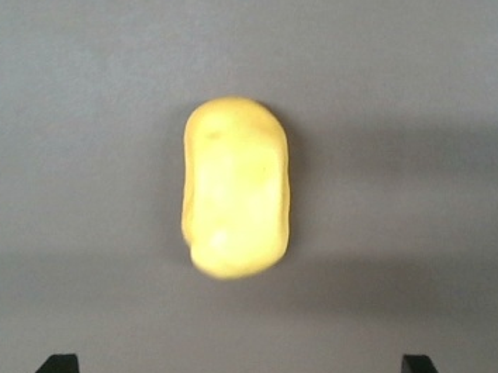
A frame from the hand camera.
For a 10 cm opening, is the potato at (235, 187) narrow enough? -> Yes.
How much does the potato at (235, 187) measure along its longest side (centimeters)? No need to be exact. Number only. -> 9
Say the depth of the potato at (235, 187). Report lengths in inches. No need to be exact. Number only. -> 10
